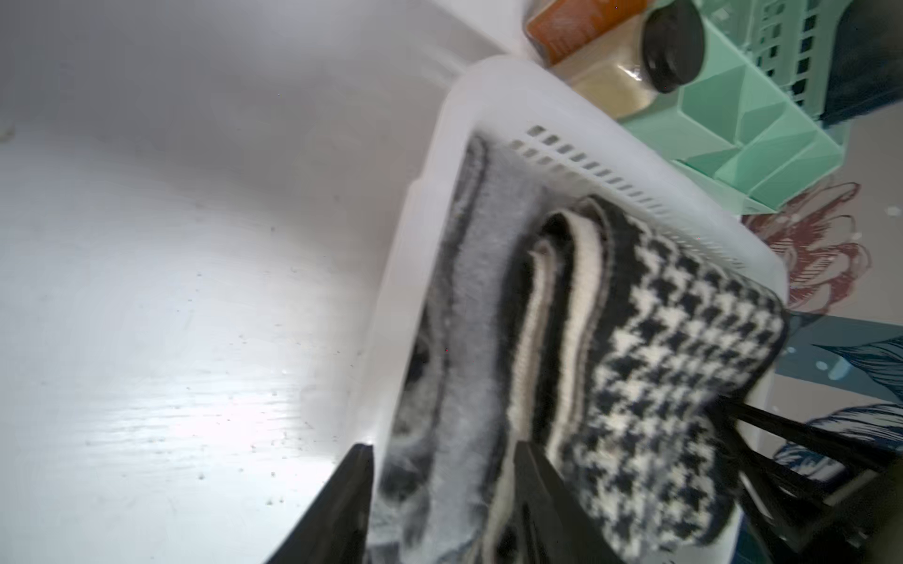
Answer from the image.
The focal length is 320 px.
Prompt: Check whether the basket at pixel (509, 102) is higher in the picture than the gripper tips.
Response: Yes

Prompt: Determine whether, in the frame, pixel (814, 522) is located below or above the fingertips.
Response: Below

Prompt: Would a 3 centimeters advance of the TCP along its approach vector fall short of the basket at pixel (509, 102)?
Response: Yes

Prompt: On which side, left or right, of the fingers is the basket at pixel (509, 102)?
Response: Right

